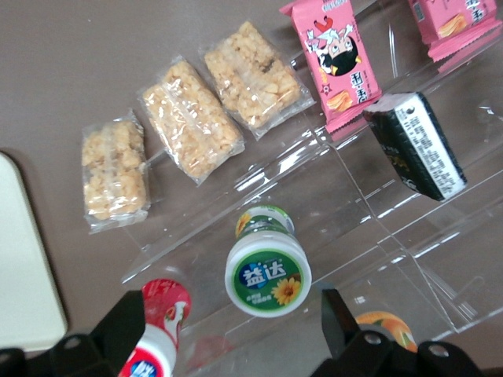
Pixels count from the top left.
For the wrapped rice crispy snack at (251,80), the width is 7 cm.
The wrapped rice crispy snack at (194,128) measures 7 cm across.
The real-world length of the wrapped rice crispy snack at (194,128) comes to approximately 11 cm.
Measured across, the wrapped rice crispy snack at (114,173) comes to 6 cm.
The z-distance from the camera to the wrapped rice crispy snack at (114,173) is 30 cm.
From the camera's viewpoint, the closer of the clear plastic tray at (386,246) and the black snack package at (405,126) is the black snack package.
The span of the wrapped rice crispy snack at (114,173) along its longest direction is 11 cm.
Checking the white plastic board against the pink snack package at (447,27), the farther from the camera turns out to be the white plastic board.
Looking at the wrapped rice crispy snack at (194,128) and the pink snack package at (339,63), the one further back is the wrapped rice crispy snack.
